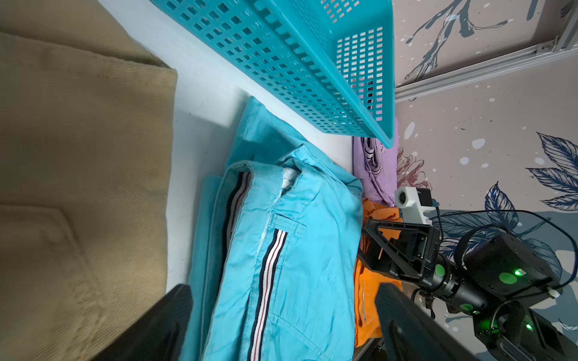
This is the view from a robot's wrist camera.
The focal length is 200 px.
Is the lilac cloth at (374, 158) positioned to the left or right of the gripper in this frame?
right
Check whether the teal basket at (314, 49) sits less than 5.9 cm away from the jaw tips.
No.
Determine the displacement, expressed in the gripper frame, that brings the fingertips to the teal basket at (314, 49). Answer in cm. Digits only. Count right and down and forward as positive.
(1.9, -9.8, 10.0)
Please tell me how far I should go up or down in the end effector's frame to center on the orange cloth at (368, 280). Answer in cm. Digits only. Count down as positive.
23.5
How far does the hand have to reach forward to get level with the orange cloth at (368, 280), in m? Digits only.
0.186
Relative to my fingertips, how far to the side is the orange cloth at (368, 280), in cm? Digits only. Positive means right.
14.9
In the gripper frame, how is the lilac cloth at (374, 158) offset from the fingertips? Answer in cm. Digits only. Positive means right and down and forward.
(20.4, 8.8, 37.2)
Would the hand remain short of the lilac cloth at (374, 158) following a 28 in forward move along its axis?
No.
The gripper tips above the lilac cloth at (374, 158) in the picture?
No.
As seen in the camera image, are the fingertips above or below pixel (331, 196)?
Below.
